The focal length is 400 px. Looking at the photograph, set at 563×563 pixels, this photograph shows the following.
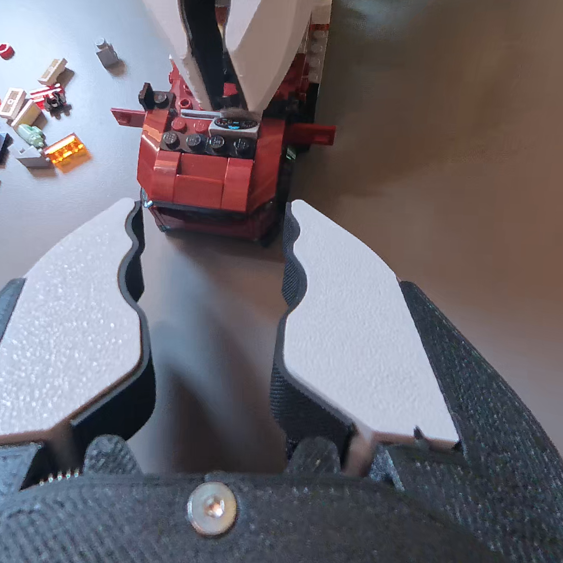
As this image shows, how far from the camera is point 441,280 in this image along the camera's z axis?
15.6 cm

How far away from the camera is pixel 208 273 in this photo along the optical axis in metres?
0.155

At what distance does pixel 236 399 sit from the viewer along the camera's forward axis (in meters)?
0.145

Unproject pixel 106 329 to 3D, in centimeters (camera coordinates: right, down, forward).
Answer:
(-3.5, 0.9, 7.6)

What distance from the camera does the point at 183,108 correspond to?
13.1cm

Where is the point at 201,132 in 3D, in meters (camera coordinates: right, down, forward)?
(-0.028, -0.051, 0.127)

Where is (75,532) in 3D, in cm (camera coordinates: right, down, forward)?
(-2.5, 2.9, 4.8)

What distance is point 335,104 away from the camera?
17.4 centimetres

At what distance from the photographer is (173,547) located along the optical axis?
49 millimetres

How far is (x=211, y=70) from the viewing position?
0.121m

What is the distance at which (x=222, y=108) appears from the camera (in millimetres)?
128

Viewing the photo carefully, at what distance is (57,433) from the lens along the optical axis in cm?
6.0
